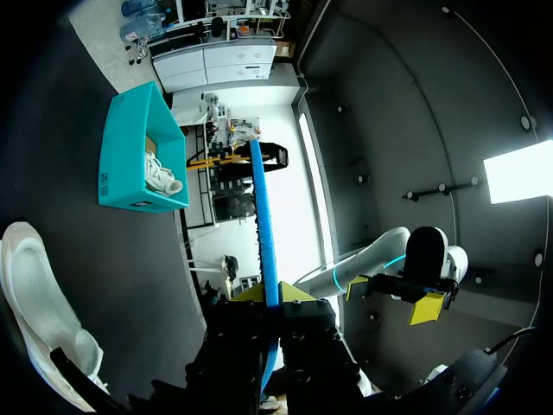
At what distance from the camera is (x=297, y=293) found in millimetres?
101

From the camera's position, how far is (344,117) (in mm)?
3044

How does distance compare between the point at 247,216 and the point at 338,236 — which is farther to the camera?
the point at 338,236

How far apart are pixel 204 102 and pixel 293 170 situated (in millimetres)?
2043

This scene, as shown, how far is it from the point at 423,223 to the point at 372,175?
1231 mm

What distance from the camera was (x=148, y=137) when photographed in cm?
53.1

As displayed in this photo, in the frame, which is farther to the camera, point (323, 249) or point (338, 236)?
point (323, 249)

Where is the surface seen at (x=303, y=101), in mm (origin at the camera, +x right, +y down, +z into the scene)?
(573, -2195, 3127)

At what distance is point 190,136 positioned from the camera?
298.9cm

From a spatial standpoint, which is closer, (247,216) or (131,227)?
(131,227)

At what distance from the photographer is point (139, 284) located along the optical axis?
0.376 metres

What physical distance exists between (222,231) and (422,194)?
10.151ft

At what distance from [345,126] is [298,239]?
2368 mm

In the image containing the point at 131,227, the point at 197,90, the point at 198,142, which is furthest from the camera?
the point at 198,142

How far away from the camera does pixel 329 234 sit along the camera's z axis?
3.137 meters

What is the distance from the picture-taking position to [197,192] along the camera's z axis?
299.2 cm

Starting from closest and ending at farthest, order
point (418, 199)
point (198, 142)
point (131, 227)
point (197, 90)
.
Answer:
point (131, 227), point (418, 199), point (197, 90), point (198, 142)

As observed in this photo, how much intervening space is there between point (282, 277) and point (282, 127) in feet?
9.541

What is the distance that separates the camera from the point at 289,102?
3415 millimetres

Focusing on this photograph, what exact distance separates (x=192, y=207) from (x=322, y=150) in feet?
8.328

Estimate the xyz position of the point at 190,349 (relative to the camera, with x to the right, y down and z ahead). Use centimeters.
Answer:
(-34.6, 56.4, 53.1)

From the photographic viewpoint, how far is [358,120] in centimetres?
269.3

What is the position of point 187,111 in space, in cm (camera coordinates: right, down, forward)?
(-138.7, -159.5, 232.6)
